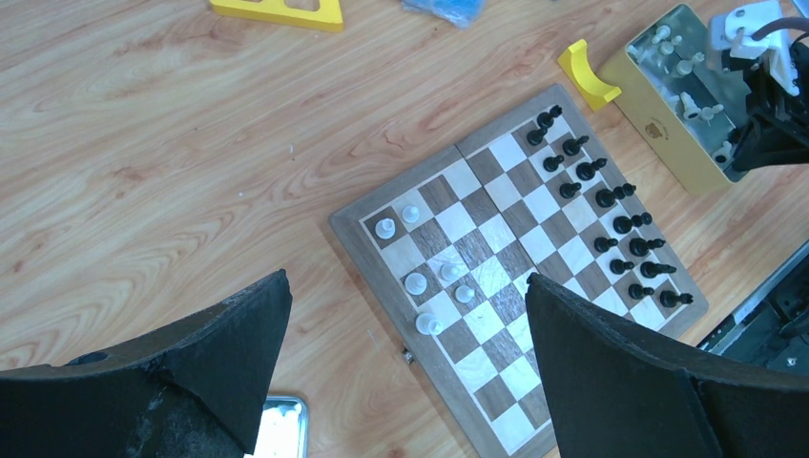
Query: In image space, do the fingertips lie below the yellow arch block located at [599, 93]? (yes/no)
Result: Yes
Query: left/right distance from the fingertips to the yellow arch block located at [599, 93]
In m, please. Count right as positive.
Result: 0.209
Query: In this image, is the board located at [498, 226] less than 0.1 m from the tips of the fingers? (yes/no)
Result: No
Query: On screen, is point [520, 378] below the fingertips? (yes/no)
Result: Yes
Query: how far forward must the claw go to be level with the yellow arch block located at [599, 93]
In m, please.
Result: 0.328
